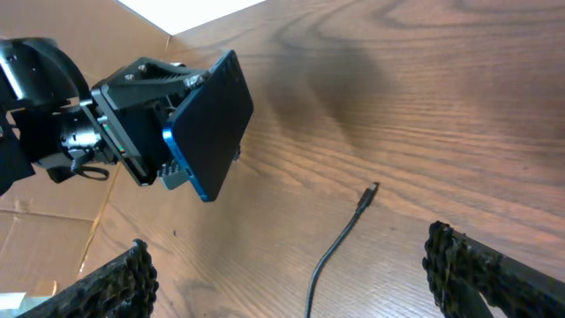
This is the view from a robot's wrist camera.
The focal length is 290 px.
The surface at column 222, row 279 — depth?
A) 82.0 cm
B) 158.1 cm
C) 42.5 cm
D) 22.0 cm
C)

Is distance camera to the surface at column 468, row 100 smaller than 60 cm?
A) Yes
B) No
A)

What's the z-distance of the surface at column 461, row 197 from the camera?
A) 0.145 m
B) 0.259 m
B)

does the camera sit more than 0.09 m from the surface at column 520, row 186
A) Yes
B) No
A)

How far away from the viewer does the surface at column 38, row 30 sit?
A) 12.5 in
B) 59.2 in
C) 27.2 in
C)

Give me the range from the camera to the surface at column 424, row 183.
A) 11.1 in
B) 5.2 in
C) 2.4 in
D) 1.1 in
A)

